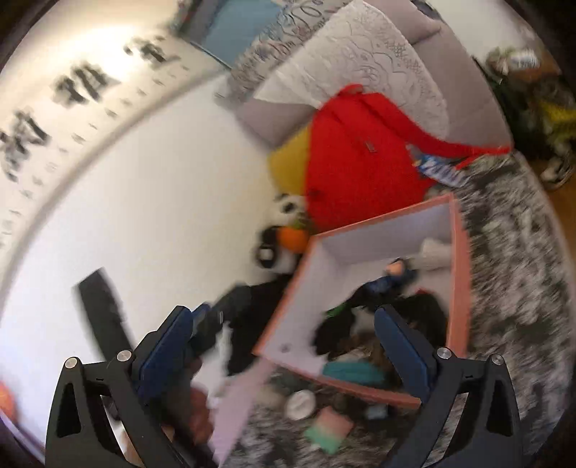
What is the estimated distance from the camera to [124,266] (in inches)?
21.98

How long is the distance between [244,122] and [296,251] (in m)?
0.634

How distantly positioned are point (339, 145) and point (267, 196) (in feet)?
1.380

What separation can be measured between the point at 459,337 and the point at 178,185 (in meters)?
0.847

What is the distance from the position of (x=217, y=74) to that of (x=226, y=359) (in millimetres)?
1309

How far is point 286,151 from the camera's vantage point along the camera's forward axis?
0.825 metres

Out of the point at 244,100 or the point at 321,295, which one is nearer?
the point at 321,295

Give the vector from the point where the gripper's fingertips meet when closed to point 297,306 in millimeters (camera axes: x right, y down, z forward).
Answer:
(29, 96, 331)

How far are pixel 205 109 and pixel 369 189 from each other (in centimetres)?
78.4

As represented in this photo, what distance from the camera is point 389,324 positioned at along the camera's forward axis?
0.289ft

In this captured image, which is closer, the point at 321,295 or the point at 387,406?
the point at 387,406

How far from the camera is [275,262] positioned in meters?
0.683

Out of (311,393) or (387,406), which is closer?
(387,406)

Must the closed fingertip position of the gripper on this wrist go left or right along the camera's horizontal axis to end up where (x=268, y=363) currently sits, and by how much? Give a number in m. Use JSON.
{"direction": "left", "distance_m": 0.038}

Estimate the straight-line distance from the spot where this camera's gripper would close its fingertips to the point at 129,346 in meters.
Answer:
0.147

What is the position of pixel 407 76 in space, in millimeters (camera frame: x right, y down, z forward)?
(362, -489, 427)

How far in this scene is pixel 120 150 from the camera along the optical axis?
1.931 ft

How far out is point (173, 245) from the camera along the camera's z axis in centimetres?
66.5

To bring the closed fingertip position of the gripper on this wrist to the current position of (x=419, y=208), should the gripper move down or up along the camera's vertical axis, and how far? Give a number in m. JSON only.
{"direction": "up", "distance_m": 0.100}

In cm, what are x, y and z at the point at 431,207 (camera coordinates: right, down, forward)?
(25.3, -6.3, 31.4)

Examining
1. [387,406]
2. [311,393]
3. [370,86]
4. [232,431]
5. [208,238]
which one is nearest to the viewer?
[387,406]

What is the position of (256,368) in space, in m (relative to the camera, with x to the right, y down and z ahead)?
(-0.073, 0.342, 0.545)

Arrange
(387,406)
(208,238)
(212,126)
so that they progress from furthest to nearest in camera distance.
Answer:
(212,126), (208,238), (387,406)

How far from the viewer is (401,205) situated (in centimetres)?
50.0

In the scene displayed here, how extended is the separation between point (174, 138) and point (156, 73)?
44.2cm

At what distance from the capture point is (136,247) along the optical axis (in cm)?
59.1

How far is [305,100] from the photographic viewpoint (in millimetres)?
641
